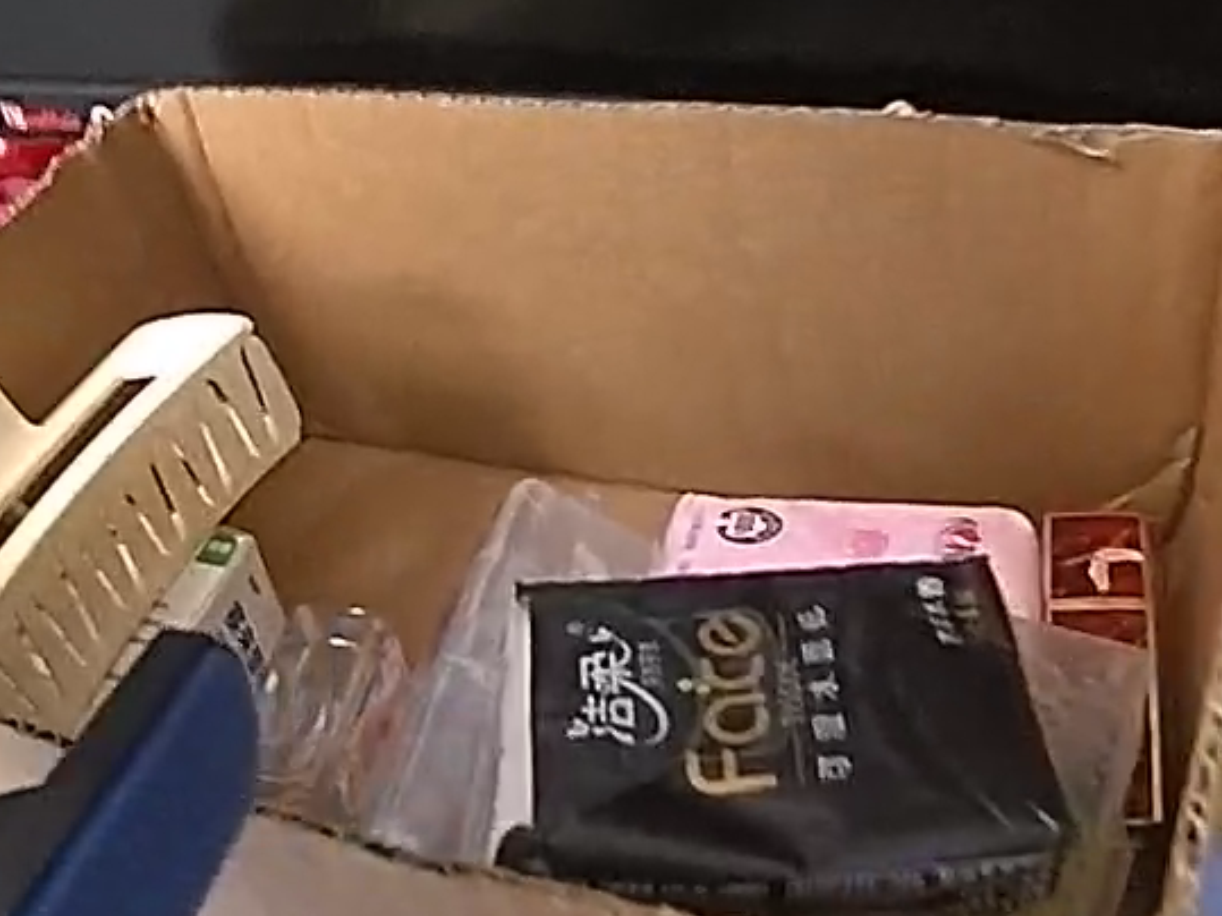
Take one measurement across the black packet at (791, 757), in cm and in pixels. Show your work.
Real span ≈ 5.9 cm
Opposite edges: (533, 773), (1045, 743)
Span in pixels = sqrt((1045 - 533)^2 + (773 - 743)^2) = 513 px
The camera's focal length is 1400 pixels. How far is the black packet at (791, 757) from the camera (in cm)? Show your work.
Distance from the camera = focal length * real span / span in pixels = 1400 * 5.9 / 513 = 16.1 cm
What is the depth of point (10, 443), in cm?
23.7
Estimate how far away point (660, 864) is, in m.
0.142
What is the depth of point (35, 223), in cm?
25.6
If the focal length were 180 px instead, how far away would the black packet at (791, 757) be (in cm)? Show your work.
Distance from the camera = focal length * real span / span in pixels = 180 * 5.9 / 513 = 2.1 cm
